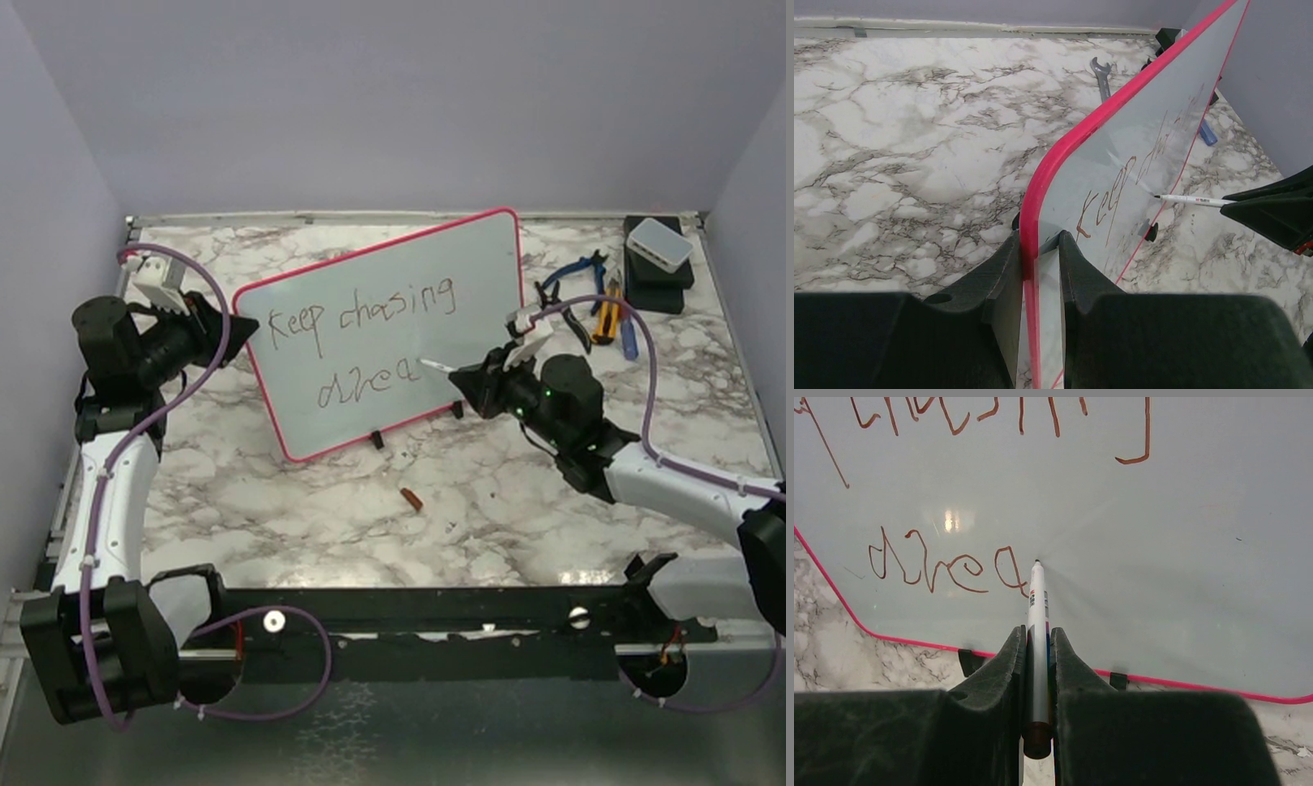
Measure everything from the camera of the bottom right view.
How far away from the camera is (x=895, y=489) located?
0.215 meters

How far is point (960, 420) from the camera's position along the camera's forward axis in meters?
0.171

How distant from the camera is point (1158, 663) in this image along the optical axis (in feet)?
0.757

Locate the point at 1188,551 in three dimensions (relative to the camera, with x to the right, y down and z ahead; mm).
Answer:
(73, -23, 173)

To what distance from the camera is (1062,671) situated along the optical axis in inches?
3.66

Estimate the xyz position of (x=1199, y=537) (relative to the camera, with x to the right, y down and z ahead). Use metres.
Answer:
(0.076, -0.030, 0.167)

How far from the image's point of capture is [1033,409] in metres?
0.155

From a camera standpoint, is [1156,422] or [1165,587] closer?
[1156,422]

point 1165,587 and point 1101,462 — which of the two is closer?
point 1101,462

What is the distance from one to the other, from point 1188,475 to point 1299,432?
0.043m

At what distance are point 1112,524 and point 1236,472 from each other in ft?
0.210

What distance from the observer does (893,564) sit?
10.40 inches

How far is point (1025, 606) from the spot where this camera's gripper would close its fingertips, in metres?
0.095

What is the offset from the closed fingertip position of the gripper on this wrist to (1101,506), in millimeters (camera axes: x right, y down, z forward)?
(30, -67, 25)

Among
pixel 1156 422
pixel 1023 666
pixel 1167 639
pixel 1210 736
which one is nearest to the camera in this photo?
pixel 1210 736

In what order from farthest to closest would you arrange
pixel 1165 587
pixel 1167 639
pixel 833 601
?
pixel 833 601 → pixel 1167 639 → pixel 1165 587

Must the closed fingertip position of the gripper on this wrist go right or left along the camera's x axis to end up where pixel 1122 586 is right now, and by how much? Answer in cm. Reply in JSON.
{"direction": "right", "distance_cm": 4.8}

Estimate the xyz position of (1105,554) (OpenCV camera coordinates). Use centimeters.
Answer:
(3.0, -2.4, 19.2)

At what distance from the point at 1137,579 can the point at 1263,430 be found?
9.5 centimetres

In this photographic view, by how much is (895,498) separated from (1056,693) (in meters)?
0.203

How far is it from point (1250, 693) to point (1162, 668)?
0.060 m

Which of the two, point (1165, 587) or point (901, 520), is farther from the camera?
point (901, 520)

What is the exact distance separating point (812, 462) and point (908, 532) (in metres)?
0.081

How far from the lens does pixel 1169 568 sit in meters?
0.183

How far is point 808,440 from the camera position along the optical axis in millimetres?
214

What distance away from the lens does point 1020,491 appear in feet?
0.607

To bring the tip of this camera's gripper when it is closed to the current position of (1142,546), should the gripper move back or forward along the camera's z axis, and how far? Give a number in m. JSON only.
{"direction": "forward", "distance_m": 0.031}
